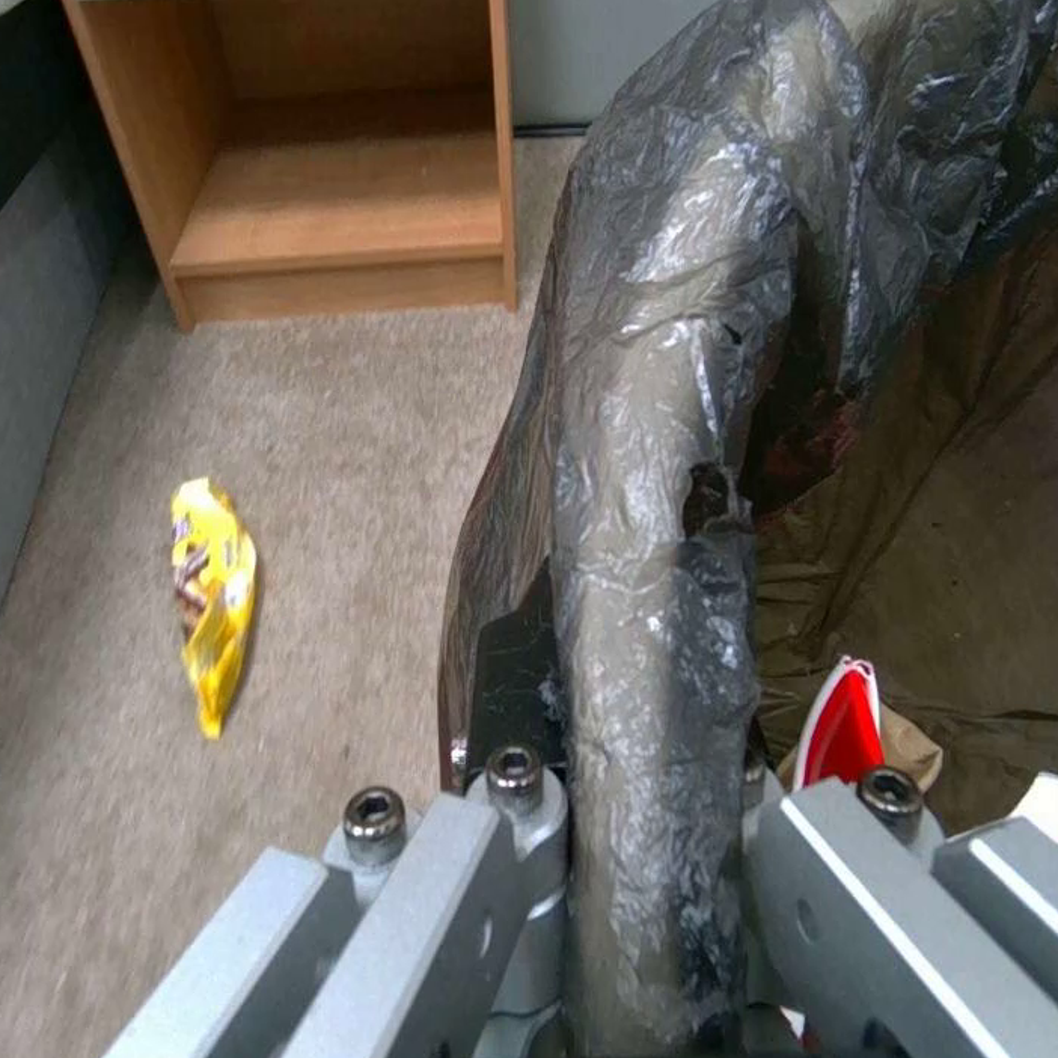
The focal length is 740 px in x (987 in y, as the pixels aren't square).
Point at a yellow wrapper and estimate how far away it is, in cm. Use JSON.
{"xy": [214, 596], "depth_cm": 62.0}
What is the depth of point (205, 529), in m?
0.664
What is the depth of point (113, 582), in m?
0.669
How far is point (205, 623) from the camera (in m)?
0.572
